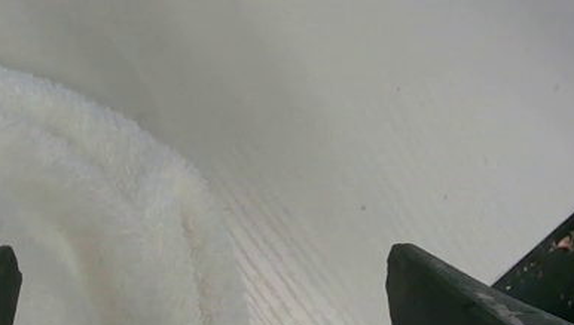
Along the viewing direction, how far away is the surface at (260, 153) in cm? No need to be exact. approximately 28 cm
Could you estimate how far the surface at (110, 195) is from the camera in cm? No need to be exact. approximately 19 cm
Estimate how far the surface at (260, 153) lies from the surface at (113, 58) in the physical scene. I need it in cm. No need to be exact. approximately 7 cm
Between the surface at (101, 235) and the surface at (275, 137), which is further from where the shot was taken? the surface at (275, 137)
Quick one: the surface at (113, 58) or the surface at (491, 255), which is farther out from the camera? the surface at (491, 255)
